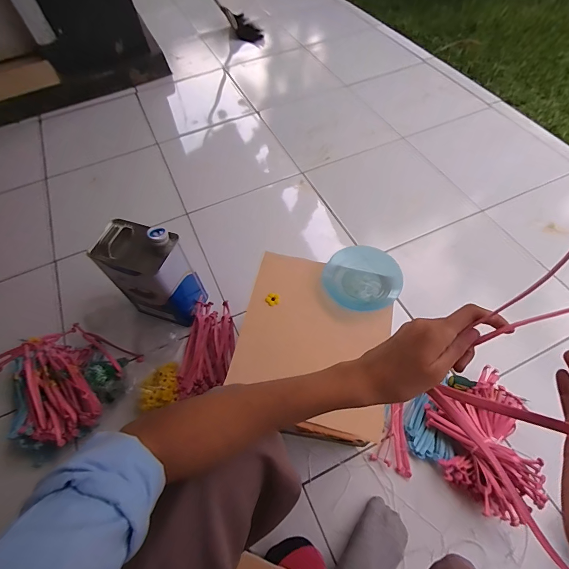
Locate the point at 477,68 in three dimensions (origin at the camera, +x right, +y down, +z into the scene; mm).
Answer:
(969, -1086, 1660)

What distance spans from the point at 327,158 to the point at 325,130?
0.439 ft

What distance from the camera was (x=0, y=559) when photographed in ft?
2.842

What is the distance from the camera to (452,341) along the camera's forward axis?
0.928ft

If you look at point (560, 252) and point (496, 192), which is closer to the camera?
point (560, 252)

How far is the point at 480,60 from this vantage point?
1.688 meters

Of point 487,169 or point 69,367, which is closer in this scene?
point 69,367

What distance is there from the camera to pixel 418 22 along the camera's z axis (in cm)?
189.3

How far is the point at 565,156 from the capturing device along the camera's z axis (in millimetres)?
1060

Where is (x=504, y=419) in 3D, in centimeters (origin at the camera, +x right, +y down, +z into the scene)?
(41.4, 25.5, 62.3)

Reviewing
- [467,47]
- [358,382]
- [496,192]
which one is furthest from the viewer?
[467,47]

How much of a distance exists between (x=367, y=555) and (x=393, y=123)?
1.456m

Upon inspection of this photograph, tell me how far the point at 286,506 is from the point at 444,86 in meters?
1.507

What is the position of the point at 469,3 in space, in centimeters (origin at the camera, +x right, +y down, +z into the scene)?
(106.1, -161.1, 189.5)

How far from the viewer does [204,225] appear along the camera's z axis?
0.978m

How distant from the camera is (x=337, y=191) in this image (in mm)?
1124

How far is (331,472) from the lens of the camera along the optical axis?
638 mm

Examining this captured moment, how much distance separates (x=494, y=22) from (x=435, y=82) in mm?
985

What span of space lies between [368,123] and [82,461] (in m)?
1.347

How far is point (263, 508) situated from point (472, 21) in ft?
8.081

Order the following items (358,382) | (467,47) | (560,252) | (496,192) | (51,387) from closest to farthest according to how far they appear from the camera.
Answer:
1. (358,382)
2. (51,387)
3. (560,252)
4. (496,192)
5. (467,47)

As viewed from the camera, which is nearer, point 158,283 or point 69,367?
point 158,283

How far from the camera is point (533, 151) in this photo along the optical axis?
1094 millimetres
